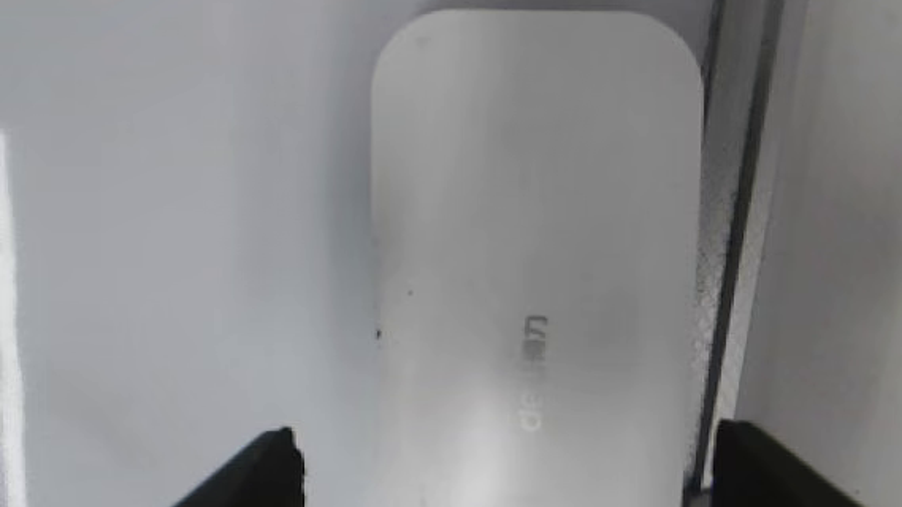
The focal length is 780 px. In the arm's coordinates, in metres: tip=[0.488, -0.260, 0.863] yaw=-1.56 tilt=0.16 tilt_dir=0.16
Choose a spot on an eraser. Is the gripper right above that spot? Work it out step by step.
Eraser: pixel (538, 328)
Where the gripper would land: (504, 416)
Gap right in the image ~ 0.006 m
Gap up in the image ~ 0.016 m
Image right, in the arm's axes = (cos(yaw), sin(yaw)) = (cos(-1.56), sin(-1.56)) = (0.011, -1.000)
Image up, in the arm's axes = (-sin(yaw), cos(yaw)) = (1.000, 0.011)
Move = gap right * image right + gap up * image up = 0.006 * (0.011, -1.000) + 0.016 * (1.000, 0.011) = (0.016, -0.006) m
Goal = tip + move = (0.488, -0.260) + (0.016, -0.006) = (0.504, -0.266) m
Length of the move = sqrt(0.016**2 + (-0.006)**2) = 0.017 m
Lined up (within 0.02 m)? 0.017 < 0.02, so yes
